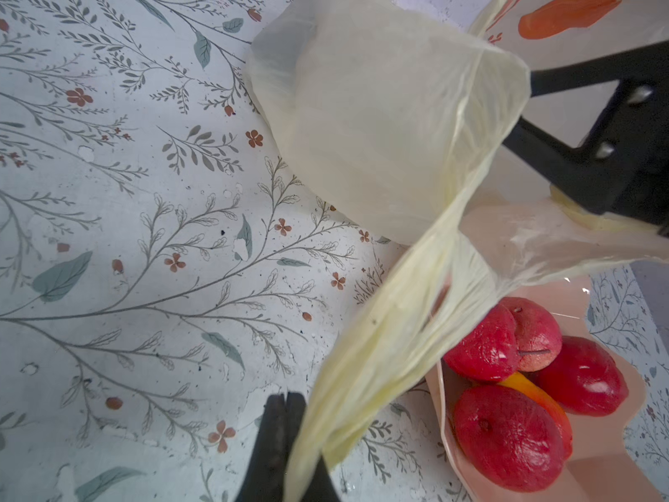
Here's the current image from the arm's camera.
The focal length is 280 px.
Answer this for the image: the spot at pixel (31, 221) closer to the camera than the spot at pixel (541, 376)?
A) Yes
B) No
A
For this image, is the spot at pixel (261, 324) less than 10 cm away from the camera?
A) No
B) Yes
A
What's the distance from my viewpoint to the spot at pixel (221, 123)?
A) 44.4 cm
B) 22.3 cm
B
How far does the camera sit from the spot at pixel (121, 172)?
A) 16.9 cm
B) 12.0 cm
A
